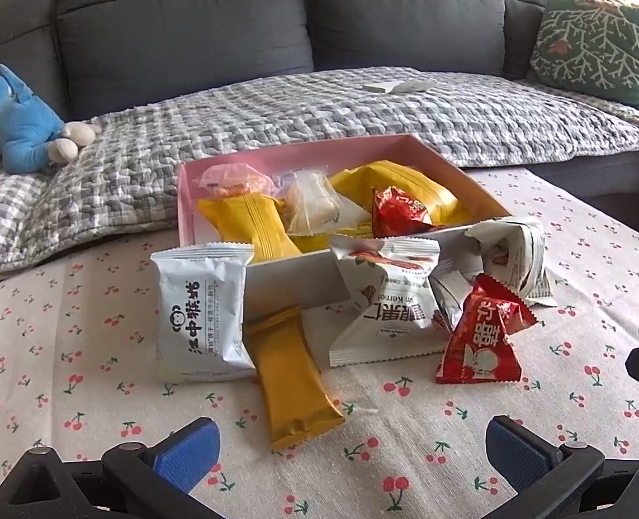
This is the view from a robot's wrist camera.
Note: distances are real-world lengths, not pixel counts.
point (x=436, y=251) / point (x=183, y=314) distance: 16.8 centimetres.
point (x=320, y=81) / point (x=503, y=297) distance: 63.4 centimetres.
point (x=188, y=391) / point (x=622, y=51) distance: 122.5 centimetres.
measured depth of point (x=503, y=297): 23.9 centimetres.
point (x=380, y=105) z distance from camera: 51.4 centimetres.
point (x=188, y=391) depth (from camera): 23.5 centimetres.
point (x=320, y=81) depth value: 74.6 centimetres.
